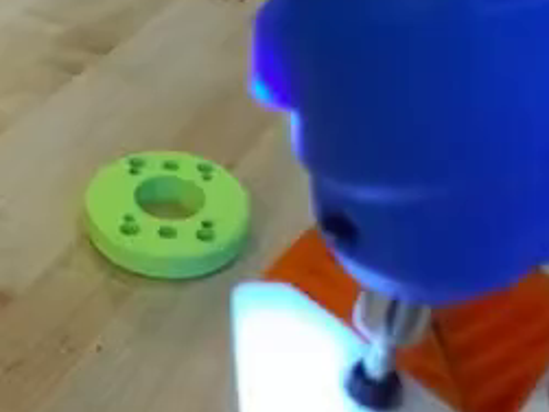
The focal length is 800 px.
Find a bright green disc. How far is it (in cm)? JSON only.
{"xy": [167, 200], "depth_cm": 44.0}
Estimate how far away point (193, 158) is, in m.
0.452
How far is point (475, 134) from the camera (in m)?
0.093
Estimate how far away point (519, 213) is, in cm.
10.0
